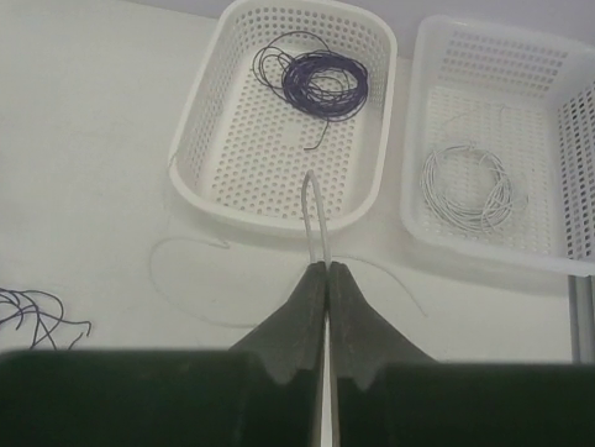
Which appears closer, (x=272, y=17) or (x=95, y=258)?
(x=95, y=258)

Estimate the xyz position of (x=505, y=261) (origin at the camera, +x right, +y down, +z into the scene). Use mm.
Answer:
(217, 39, 488)

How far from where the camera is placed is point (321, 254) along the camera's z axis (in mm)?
590

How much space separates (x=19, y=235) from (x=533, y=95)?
726mm

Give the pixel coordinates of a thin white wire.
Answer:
(322, 226)

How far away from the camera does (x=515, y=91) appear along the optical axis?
70.3 cm

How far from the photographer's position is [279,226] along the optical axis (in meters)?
0.51

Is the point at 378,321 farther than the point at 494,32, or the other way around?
the point at 494,32

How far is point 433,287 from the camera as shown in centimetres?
57.6

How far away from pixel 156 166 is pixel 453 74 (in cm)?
44.5

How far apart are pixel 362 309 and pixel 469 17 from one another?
0.68m

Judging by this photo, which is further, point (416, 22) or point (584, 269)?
point (416, 22)

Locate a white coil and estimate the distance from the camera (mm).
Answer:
(466, 184), 638 mm

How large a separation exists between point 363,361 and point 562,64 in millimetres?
735

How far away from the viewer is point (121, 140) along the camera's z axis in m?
0.65

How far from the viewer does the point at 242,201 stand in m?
0.61

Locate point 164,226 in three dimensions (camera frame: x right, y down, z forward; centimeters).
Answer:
(-16.1, 0.4, 59.8)

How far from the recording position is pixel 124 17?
756mm

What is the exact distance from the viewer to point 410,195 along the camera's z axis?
0.52 meters
